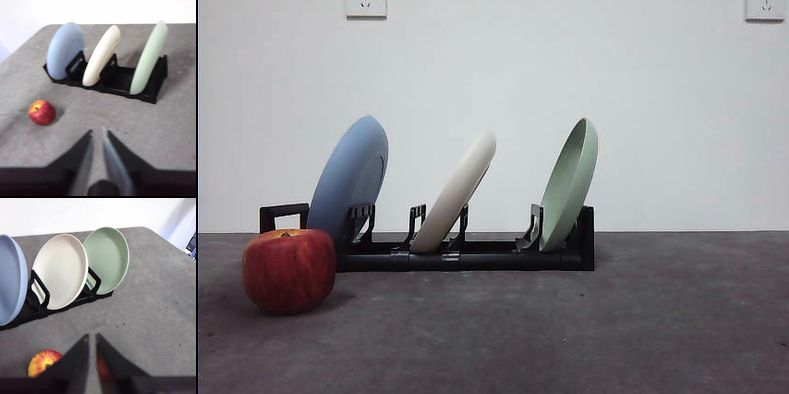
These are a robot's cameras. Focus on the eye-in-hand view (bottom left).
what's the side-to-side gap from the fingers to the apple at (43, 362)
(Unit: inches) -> Left 3.6 in
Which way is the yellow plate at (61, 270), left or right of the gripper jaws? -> Left
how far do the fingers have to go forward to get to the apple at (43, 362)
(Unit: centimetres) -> About 19.4 cm
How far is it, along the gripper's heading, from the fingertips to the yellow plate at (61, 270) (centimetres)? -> About 42.6 cm
